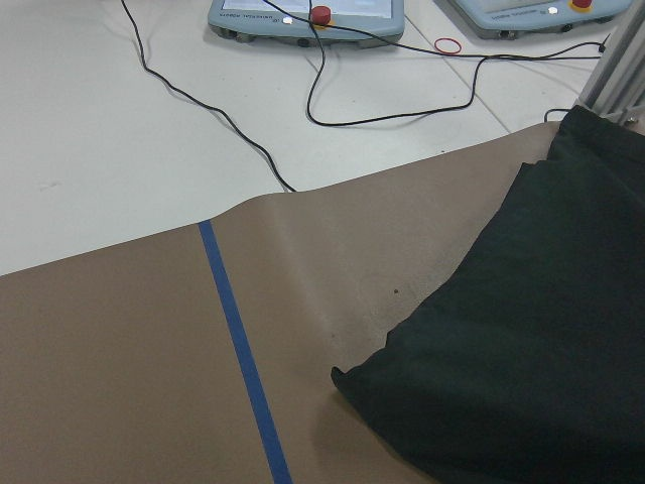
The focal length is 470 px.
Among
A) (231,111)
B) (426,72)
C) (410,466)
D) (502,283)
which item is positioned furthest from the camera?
(426,72)

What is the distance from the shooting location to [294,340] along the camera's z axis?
12.96 inches

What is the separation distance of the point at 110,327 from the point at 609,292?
1.201 feet

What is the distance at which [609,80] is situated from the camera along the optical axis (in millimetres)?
411

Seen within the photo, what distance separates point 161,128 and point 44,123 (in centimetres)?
15.2

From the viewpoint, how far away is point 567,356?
321 mm

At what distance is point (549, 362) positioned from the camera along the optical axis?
1.039 feet

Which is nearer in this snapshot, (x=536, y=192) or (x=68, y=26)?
(x=536, y=192)

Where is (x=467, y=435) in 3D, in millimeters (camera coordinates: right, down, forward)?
(88, 117, 287)

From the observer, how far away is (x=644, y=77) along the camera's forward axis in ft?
1.338

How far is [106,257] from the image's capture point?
1.197 ft

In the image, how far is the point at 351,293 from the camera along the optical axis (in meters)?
0.351

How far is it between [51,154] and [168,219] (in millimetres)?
188

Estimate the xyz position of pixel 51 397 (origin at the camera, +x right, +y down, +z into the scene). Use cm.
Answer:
(-17.6, 10.0, 30.4)

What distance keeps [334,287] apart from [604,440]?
7.83 inches

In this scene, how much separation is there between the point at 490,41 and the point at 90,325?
2.277 feet

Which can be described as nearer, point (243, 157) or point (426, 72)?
point (243, 157)

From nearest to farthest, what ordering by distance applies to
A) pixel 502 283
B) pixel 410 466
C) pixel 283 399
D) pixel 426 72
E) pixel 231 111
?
pixel 410 466 → pixel 283 399 → pixel 502 283 → pixel 231 111 → pixel 426 72

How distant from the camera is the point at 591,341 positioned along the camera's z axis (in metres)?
0.328

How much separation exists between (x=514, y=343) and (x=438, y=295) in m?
0.059

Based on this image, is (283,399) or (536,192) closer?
(283,399)

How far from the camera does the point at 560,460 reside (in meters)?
0.282

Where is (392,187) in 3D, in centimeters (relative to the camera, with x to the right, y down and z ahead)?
(6.1, -5.1, 41.3)
